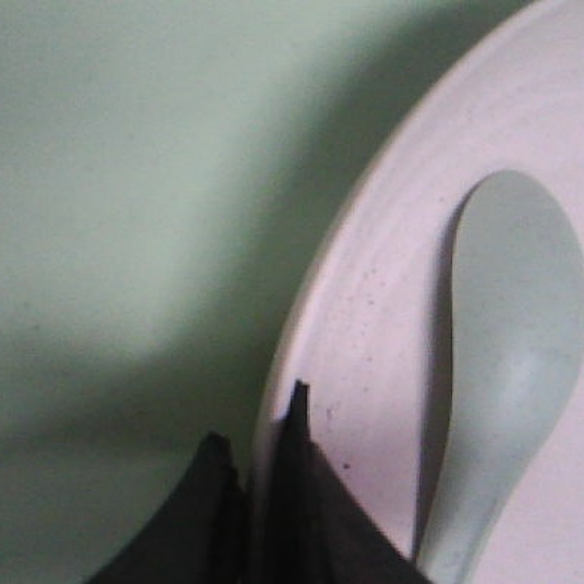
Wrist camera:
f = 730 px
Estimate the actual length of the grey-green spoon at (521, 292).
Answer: Roughly 0.081 m.
